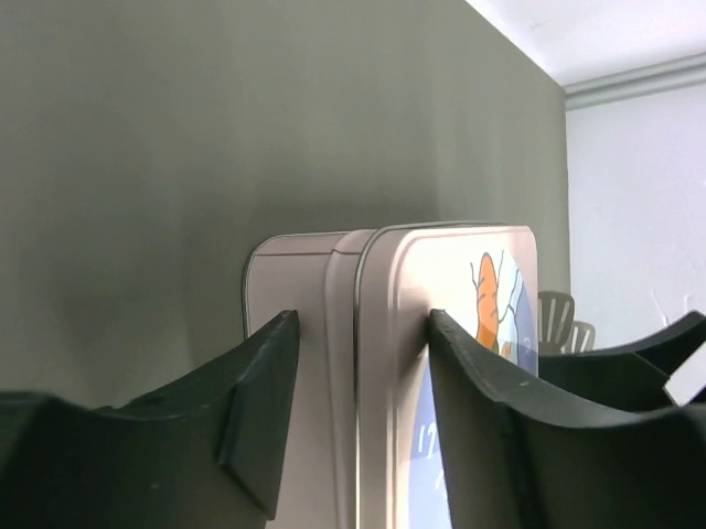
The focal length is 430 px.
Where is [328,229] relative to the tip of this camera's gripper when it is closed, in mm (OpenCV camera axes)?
(-15, -36, 51)

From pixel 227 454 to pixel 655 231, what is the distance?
2.208 ft

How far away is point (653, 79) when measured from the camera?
1.818ft

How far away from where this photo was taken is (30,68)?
0.11 meters

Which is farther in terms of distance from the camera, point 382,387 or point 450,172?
point 450,172

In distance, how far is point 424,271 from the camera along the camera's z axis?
138mm

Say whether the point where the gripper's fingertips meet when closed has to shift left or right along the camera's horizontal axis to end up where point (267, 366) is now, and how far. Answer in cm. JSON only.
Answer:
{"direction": "left", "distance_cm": 2.2}

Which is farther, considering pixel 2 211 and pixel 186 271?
pixel 186 271

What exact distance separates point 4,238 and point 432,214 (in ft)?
0.73

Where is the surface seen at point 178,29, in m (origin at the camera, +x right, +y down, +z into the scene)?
(-0.060, -0.078, 0.141)

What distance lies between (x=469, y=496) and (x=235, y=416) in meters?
0.05

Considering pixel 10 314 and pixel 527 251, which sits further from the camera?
pixel 527 251

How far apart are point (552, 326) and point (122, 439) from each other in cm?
46.3

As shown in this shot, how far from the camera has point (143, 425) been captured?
4.6 centimetres

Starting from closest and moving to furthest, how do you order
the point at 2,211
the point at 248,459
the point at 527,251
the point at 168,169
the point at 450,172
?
the point at 248,459
the point at 2,211
the point at 168,169
the point at 527,251
the point at 450,172

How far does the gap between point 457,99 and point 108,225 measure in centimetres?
25.6

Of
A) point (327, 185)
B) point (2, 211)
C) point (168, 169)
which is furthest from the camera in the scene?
point (327, 185)

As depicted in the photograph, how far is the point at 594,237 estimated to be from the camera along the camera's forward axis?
631 mm

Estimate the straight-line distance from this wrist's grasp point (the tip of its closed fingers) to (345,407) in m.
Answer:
0.03

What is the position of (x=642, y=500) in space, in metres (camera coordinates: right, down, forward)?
(0.025, 0.021, 0.038)

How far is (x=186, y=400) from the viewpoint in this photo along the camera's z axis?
72 millimetres

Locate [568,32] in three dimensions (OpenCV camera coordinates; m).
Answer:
(0.207, -0.229, 0.419)

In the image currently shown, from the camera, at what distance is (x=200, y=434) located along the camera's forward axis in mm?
61

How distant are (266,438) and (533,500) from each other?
0.06 meters

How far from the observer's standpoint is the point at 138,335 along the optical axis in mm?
132

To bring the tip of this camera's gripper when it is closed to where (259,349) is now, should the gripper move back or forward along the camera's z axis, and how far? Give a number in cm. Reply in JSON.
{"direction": "back", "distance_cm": 4.6}

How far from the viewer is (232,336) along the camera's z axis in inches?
6.28
